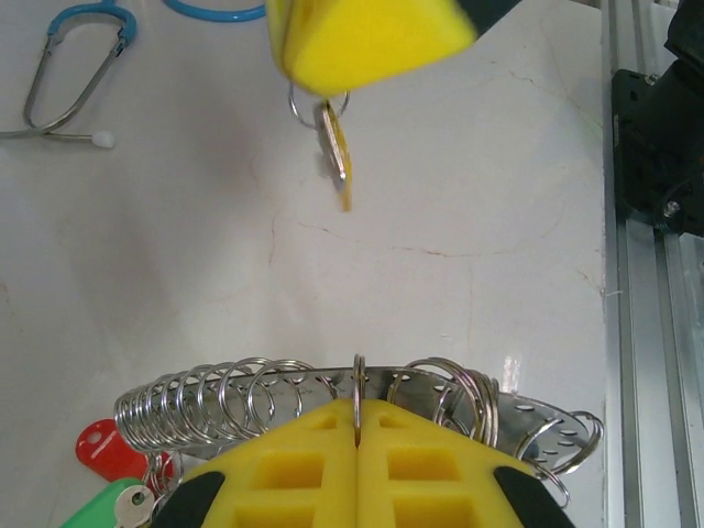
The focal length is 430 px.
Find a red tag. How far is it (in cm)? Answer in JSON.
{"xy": [106, 450], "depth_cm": 19.9}
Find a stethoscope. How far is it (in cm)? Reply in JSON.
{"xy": [78, 61], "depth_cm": 35.0}
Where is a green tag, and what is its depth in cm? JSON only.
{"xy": [99, 507], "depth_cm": 18.6}
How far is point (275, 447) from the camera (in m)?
0.072
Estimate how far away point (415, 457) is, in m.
0.072
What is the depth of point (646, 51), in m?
0.476
